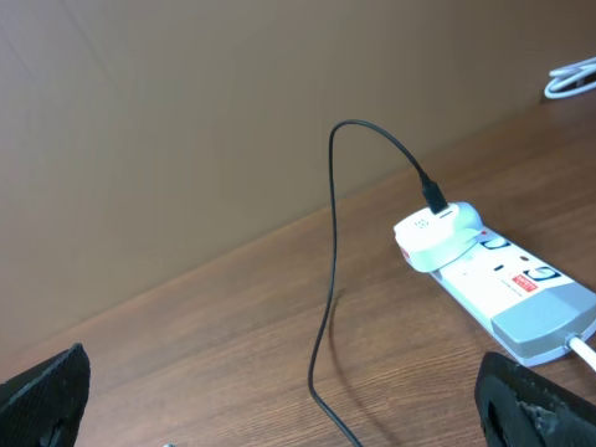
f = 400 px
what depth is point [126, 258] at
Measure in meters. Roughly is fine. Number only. 0.68
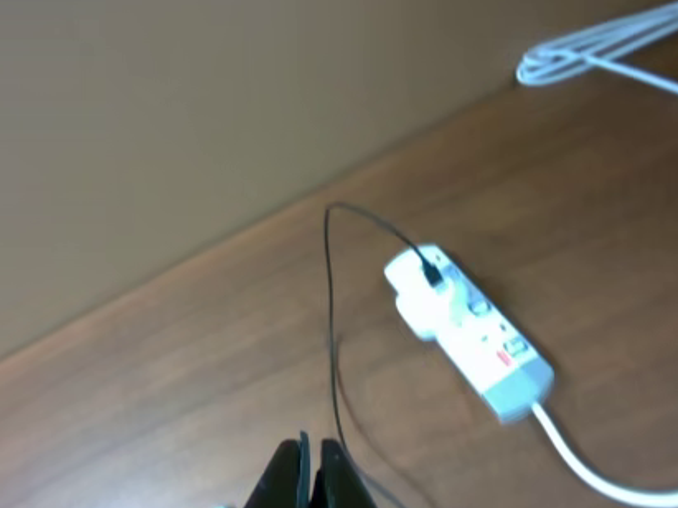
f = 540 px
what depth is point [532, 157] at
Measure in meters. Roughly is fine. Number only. 0.64
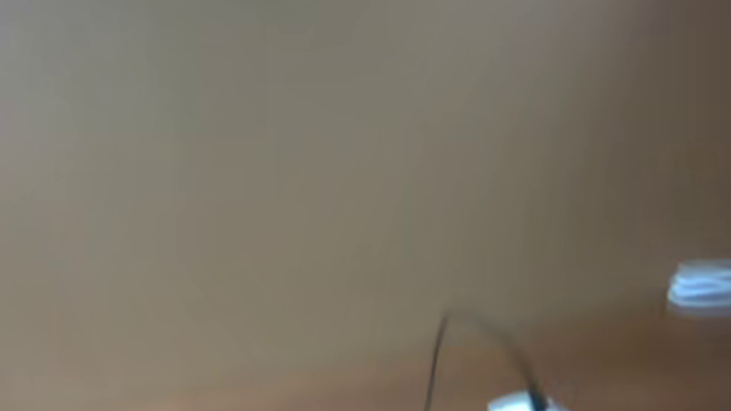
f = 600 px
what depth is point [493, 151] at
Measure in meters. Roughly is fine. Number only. 0.75
